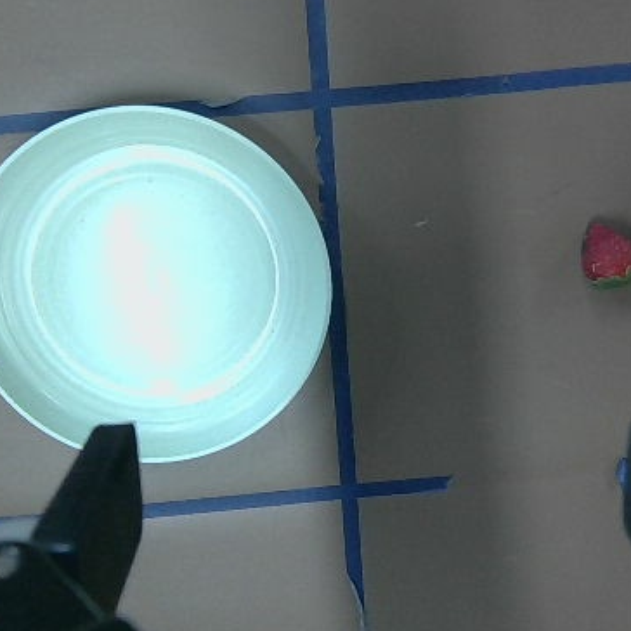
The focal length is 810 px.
**Question:** Please check if the fingers are aligned to the plate @ (144,276) within 2 inches. (yes/no)
**Answer:** No.

**Question:** Please check if the fingers are aligned to the red strawberry @ (611,257) within 2 inches. (yes/no)
**Answer:** No.

**Question:** Would moving the gripper 19 inches in its pointing direction leave it still before the red strawberry @ (611,257)? (yes/no)
**Answer:** No.

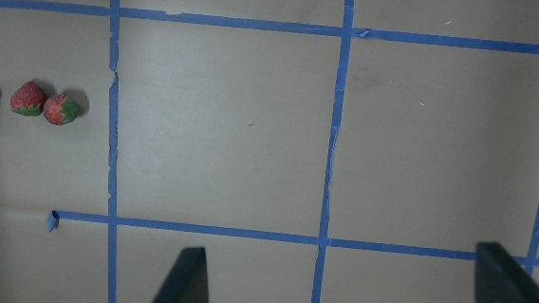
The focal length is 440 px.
**Question:** Would moving the gripper 5.8 inches in its pointing direction leave it still before the red strawberry @ (28,100)? (yes/no)
**Answer:** Yes.

